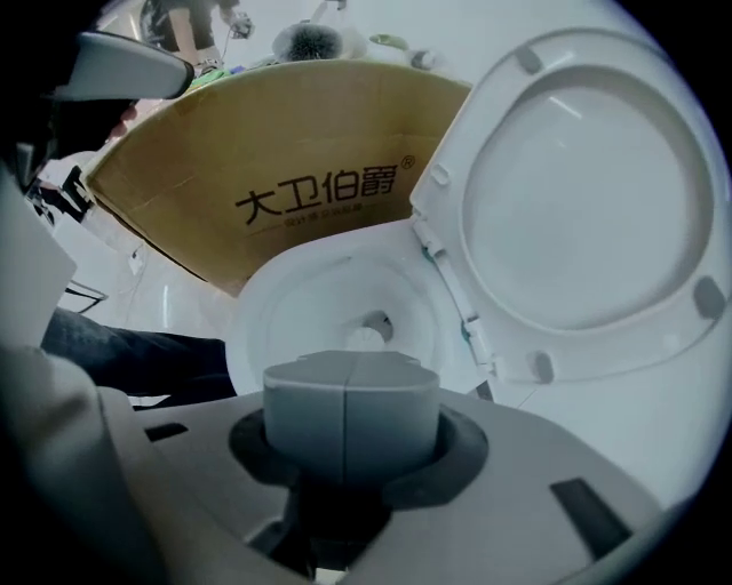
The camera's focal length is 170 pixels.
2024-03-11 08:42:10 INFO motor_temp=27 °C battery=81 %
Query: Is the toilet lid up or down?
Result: The toilet lid is up.
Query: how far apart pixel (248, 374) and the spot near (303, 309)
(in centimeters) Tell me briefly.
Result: Estimated: 17.8cm.
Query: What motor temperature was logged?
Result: The logged motor temperature was 27 °C.
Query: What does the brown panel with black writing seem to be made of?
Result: Cardboard
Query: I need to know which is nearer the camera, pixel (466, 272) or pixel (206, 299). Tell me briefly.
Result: Should be pixel (466, 272).
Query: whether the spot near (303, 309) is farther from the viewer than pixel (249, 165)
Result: Yes
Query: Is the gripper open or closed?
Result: Closed
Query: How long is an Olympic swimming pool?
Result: An Olympic swimming pool is 50 metres long.
